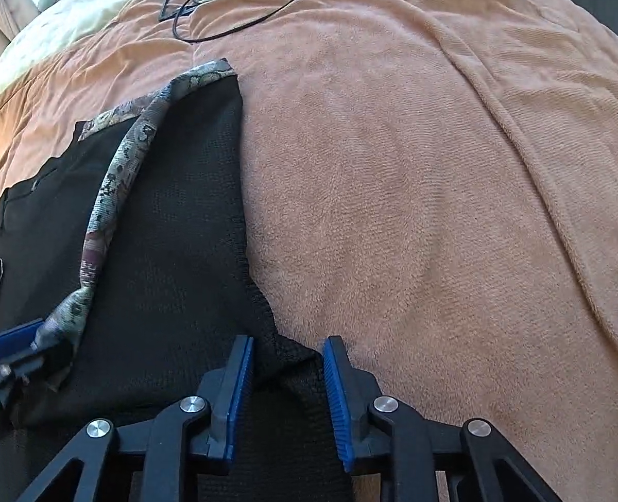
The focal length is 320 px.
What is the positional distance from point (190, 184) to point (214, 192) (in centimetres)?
1.7

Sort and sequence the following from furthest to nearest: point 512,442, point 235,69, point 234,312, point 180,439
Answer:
point 235,69, point 234,312, point 512,442, point 180,439

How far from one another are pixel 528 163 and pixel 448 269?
6.9 centimetres

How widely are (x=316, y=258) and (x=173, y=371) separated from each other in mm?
81

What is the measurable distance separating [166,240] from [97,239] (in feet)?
0.145

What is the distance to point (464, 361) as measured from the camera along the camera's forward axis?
0.355 ft

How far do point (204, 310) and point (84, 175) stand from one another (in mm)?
177

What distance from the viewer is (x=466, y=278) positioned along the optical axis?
0.120 meters

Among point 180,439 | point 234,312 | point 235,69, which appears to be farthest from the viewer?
point 235,69

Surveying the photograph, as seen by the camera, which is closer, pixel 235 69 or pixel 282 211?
pixel 282 211

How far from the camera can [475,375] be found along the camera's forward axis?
0.344 feet

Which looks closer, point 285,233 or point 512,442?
point 512,442

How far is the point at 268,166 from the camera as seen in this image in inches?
6.61

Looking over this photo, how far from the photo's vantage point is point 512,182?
12.9 centimetres

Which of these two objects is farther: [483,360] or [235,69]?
[235,69]

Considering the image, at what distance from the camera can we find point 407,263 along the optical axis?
12.8 centimetres

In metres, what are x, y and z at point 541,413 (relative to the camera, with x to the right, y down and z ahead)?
(0.090, 0.060, 0.090)

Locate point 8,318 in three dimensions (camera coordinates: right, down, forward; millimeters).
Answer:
(-256, 55, 188)

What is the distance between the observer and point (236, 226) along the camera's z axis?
0.155 m

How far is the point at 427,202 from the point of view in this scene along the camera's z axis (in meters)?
0.136

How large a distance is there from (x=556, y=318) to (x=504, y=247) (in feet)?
0.123

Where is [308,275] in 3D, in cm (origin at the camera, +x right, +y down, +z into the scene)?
(0.0, 1.0, 14.0)

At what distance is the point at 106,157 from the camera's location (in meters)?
0.213
